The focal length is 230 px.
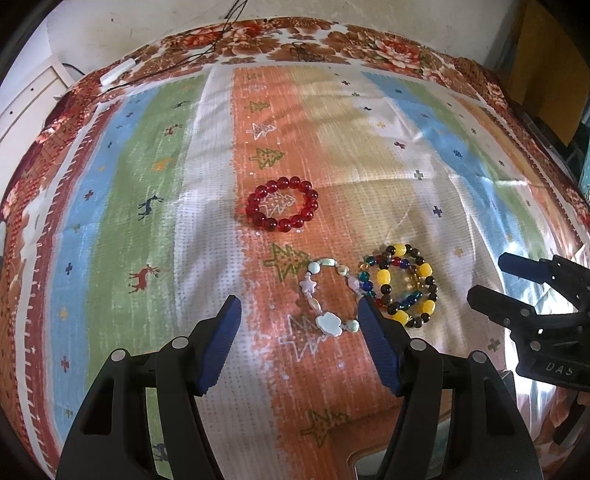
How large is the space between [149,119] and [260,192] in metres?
0.29

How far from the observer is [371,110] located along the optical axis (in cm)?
33.4

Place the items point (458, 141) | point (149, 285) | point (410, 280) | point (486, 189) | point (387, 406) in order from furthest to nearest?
point (458, 141) > point (486, 189) > point (410, 280) > point (149, 285) > point (387, 406)

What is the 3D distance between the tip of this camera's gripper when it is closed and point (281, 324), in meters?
0.05

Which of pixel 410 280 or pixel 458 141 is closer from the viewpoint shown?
pixel 410 280

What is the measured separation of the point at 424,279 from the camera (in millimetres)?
199

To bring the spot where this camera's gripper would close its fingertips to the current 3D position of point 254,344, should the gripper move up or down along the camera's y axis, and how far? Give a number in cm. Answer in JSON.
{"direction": "down", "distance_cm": 4.3}

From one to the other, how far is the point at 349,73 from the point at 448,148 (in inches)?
11.89

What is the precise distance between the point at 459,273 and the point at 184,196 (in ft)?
1.03

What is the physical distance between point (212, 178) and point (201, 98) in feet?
0.75

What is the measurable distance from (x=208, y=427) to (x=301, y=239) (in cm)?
18.7

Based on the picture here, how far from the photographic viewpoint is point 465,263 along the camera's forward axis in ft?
0.68

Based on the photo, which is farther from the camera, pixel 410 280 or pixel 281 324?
pixel 410 280

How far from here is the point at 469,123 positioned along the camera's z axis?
1.332 feet

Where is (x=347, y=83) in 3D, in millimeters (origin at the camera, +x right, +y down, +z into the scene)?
(102, -339, 386)

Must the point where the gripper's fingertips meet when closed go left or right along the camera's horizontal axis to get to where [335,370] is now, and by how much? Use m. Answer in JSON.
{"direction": "right", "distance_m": 0.029}

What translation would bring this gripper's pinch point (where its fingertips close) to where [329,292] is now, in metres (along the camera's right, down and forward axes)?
(0.027, 0.007, 0.059)

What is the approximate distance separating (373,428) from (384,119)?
41.7cm

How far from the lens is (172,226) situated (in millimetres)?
203

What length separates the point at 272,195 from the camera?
0.23m

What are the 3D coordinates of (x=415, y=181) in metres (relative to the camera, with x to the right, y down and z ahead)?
(0.149, -0.080, 0.256)

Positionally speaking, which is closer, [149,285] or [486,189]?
[149,285]

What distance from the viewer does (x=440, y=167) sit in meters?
0.27

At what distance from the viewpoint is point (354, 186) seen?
0.805 ft

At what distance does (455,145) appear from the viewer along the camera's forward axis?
0.32 metres

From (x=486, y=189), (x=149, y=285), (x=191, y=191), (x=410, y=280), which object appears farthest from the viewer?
(x=486, y=189)

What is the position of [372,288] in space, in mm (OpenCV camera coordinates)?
(66, 40, 194)
